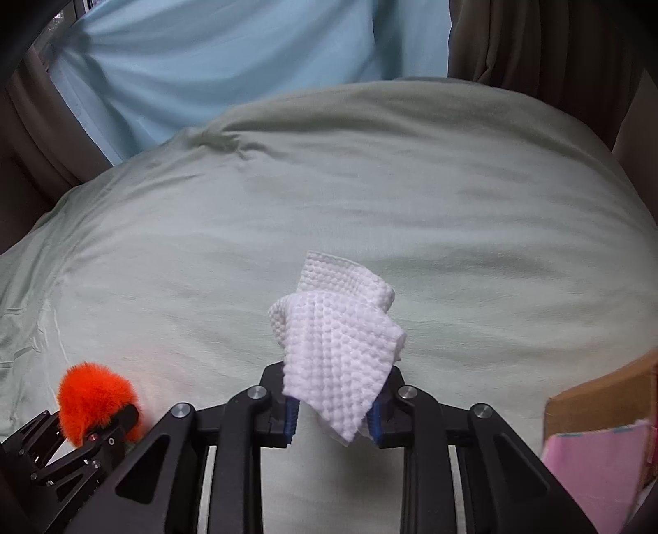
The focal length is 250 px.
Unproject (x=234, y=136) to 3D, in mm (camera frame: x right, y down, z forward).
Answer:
(-133, -202, 298)

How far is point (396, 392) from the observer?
0.077 meters

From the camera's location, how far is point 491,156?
0.697 feet

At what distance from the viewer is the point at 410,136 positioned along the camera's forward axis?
0.247 metres

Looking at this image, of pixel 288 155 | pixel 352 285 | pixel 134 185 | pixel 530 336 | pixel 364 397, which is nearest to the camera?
pixel 364 397

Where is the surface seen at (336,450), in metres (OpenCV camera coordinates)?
(0.004, 0.100, 0.123)

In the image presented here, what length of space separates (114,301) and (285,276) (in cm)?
21.3

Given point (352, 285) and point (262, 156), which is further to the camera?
point (262, 156)

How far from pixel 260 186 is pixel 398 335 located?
0.725 feet

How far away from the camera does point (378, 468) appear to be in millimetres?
113

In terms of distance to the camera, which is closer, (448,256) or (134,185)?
(448,256)

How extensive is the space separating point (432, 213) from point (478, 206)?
46 millimetres

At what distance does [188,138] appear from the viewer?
352mm

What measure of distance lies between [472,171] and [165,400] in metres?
0.342

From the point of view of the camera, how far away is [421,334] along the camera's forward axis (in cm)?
14.3

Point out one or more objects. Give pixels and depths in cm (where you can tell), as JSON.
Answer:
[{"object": "cardboard box", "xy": [596, 394]}, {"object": "orange plush ball", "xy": [97, 401]}, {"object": "bedding", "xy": [452, 206], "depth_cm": 19.2}]

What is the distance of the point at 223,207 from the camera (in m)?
0.244

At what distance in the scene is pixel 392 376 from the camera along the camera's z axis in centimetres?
8.8
